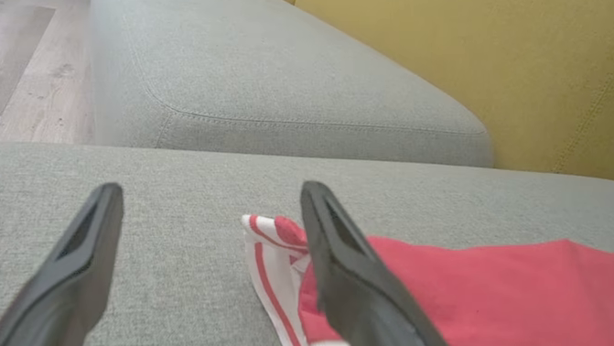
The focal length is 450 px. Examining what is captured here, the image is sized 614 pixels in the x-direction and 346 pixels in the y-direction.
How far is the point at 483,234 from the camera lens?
33.3 cm

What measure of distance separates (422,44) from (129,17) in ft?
1.94

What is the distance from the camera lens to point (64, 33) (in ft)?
5.32

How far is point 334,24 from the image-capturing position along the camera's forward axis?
131.2cm

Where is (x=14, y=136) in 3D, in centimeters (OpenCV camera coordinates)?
(-66.9, -8.3, 91.9)

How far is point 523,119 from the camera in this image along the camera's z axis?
769 mm

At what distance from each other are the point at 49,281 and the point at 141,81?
1.781 ft

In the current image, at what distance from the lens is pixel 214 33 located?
71.6 cm

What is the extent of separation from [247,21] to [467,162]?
1.495 feet

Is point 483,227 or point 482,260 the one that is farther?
point 483,227

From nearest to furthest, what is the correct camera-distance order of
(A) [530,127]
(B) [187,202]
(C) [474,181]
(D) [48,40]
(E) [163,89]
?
(B) [187,202], (C) [474,181], (E) [163,89], (A) [530,127], (D) [48,40]

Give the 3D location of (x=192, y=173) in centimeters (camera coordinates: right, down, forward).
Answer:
(-8.2, 0.0, 31.5)

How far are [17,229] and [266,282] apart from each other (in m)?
0.13

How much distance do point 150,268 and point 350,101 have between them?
1.553 feet

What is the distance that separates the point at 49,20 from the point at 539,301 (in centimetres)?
203.0

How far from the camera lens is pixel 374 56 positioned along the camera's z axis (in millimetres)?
878

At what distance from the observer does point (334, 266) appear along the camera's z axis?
85 mm

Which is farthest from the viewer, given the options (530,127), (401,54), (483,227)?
(401,54)

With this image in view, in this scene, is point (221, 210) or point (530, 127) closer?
point (221, 210)

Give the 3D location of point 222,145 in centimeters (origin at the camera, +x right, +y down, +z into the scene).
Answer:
(-9.8, -3.2, 52.0)

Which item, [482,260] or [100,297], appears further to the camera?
[482,260]

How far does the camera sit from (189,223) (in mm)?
249

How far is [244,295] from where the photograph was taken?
213mm
